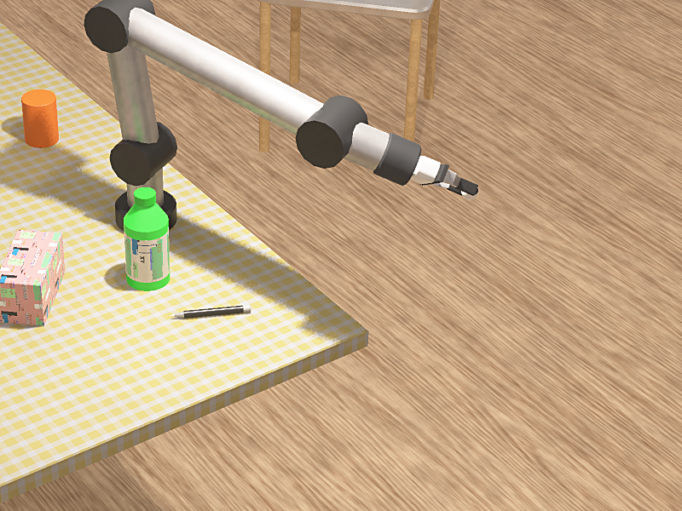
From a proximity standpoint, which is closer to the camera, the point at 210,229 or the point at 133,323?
the point at 133,323

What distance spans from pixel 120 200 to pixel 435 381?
4.286 feet

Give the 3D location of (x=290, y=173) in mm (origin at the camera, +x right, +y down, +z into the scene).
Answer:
(-130, -212, 4352)

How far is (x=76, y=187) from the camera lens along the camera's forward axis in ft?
8.601

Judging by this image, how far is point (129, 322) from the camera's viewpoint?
92.23 inches

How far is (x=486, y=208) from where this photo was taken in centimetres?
424.6

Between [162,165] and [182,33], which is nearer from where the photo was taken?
[182,33]

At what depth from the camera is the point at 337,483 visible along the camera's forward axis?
339.4 centimetres

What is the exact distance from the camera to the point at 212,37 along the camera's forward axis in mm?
4958

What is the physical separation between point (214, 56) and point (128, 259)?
321mm

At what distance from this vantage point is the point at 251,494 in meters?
3.359

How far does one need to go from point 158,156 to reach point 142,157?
0.031 meters

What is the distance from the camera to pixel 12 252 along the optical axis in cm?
235.1

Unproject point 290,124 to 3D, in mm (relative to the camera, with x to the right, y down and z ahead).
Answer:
(-67, -172, 2225)

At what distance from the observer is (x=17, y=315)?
91.44 inches

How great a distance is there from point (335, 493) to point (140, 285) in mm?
1095

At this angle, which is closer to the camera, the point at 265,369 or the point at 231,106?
the point at 265,369
